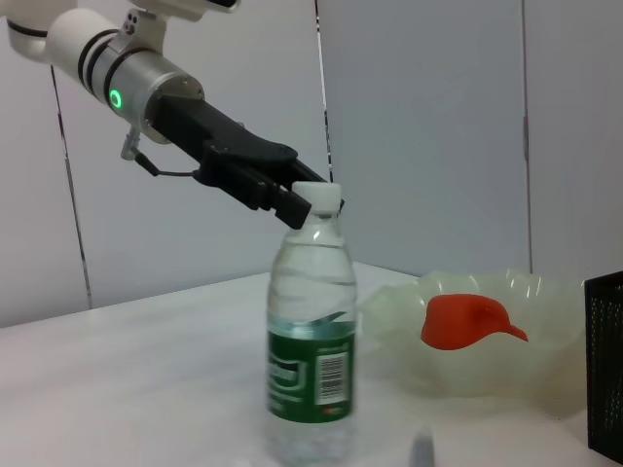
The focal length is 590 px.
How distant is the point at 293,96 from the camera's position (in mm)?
961

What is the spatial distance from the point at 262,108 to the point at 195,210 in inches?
7.67

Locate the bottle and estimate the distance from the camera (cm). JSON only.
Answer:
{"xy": [309, 341], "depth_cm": 36.0}

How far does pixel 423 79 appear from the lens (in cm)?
77.4

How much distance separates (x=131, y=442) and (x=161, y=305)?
39.6cm

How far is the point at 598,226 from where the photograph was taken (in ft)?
1.951

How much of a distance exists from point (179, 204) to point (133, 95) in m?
0.493

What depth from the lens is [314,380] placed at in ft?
1.200

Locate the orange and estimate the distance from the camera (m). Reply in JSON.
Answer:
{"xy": [466, 321], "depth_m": 0.479}

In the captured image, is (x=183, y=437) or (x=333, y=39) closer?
(x=183, y=437)

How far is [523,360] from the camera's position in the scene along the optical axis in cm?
41.9

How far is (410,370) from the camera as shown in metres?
0.478

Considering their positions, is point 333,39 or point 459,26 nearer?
point 459,26

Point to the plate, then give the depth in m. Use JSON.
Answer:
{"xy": [466, 360], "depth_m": 0.429}

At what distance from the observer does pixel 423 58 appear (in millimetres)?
767

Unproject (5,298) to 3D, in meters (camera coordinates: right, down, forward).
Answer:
(-0.422, 0.085, 0.804)

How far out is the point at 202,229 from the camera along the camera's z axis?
3.024 feet

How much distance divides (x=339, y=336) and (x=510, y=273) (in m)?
0.293

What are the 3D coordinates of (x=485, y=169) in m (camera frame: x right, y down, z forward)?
(0.200, -0.078, 0.709)

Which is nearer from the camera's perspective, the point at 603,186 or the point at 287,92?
the point at 603,186
